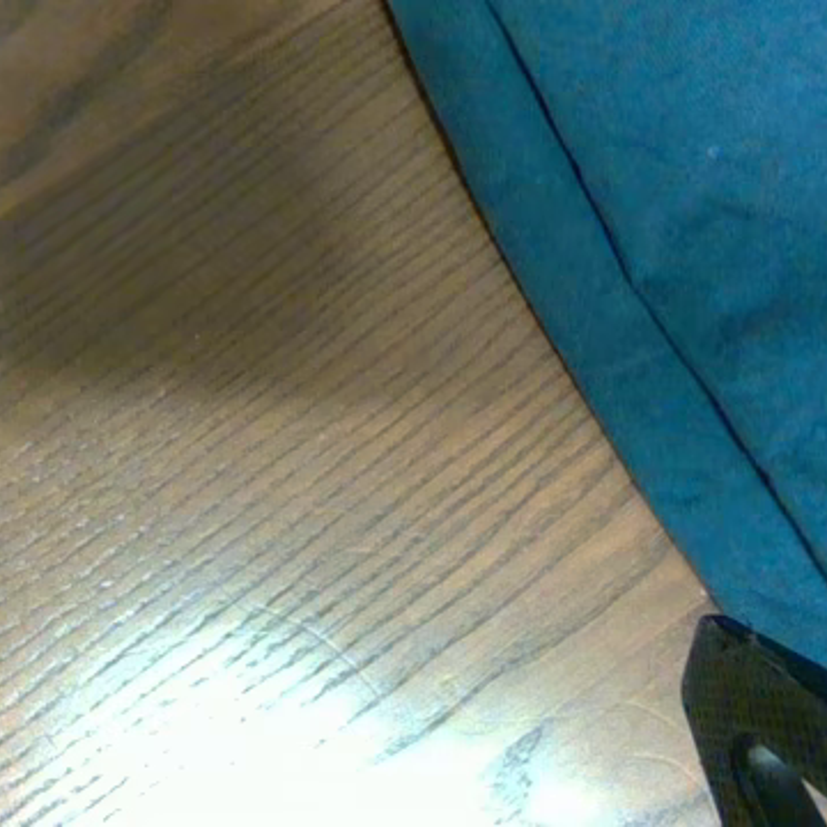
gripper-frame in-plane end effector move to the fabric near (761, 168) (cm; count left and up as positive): -11, +5
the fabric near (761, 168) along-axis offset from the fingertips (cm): 12
